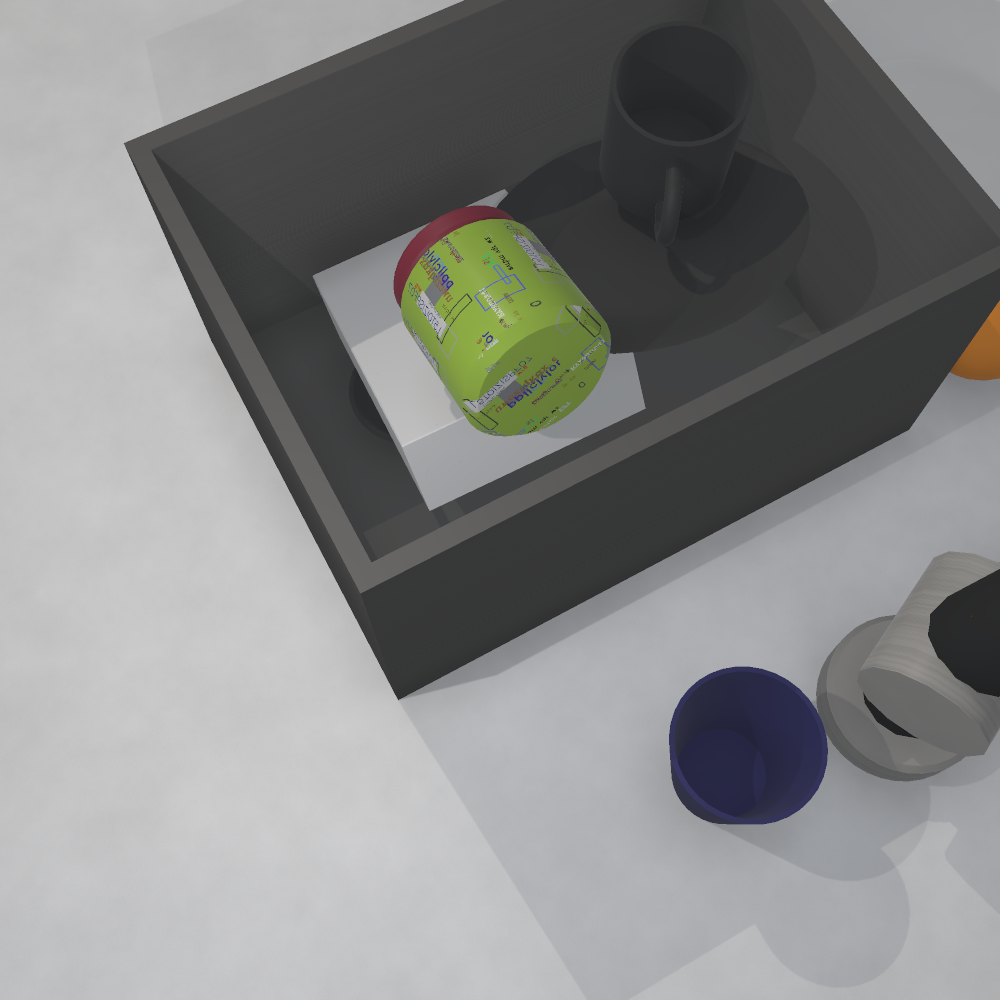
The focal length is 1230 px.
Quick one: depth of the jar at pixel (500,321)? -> I'd say 23.9 inches.
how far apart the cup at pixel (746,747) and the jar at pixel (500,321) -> approx 13.0 inches
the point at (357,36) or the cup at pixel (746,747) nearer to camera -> Looks like the cup at pixel (746,747).
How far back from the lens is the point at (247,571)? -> 32.2 inches from the camera.
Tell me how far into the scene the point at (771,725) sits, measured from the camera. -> It's 28.9 inches away.
